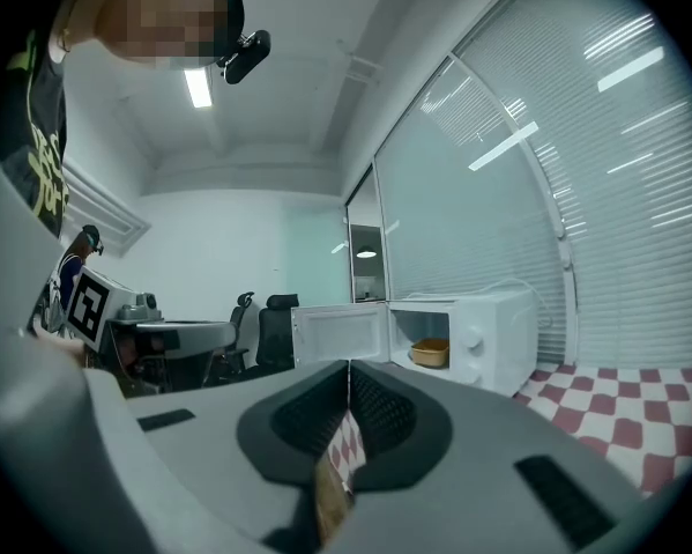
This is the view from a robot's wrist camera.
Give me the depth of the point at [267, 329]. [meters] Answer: 1.573m
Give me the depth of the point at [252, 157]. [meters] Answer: 2.088m
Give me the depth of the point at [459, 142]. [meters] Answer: 0.647m
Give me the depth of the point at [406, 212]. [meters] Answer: 1.106m
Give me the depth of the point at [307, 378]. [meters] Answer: 0.079m
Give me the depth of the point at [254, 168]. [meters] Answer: 2.076m
